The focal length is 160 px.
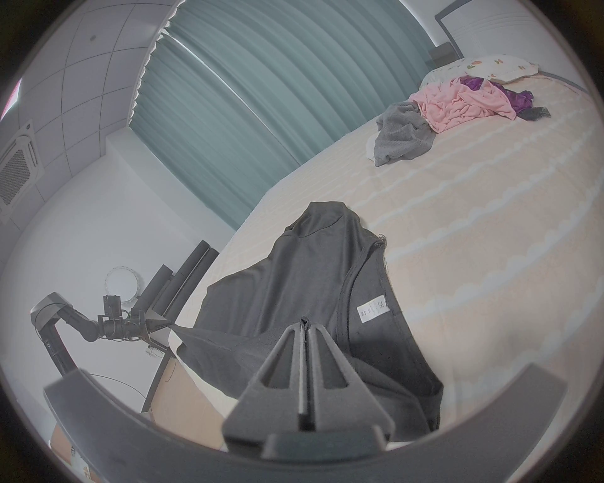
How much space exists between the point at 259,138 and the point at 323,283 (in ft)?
5.831

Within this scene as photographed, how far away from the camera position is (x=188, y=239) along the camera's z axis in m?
2.048

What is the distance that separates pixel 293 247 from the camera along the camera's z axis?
0.335 metres

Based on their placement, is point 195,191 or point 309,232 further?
point 195,191

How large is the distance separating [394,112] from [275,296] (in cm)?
46.7

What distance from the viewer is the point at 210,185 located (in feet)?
6.786

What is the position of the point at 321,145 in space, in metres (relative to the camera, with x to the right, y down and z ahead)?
(0.189, -0.916, 1.410)

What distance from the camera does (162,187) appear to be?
184.3 cm

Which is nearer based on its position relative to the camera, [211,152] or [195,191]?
[211,152]

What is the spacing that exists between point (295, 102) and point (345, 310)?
1659 mm

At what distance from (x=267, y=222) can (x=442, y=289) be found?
636mm

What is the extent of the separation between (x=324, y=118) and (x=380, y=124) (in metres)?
1.118

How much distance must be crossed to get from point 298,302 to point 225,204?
2.458 m

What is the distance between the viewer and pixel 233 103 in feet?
4.117

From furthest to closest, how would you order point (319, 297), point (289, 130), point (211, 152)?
point (211, 152) → point (289, 130) → point (319, 297)

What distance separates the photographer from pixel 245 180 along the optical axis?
193.1 centimetres

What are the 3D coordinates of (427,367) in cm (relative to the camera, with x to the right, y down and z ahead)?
(9.4, 9.5, 8.3)

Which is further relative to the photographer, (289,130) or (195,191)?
(195,191)

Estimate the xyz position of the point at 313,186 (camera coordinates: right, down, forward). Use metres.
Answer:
(0.042, -0.210, 0.607)

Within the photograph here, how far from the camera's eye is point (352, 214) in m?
0.264

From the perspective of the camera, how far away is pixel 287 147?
150.3cm

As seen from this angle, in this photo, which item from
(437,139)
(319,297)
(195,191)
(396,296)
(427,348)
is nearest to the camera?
(427,348)

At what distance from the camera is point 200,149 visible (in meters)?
1.679
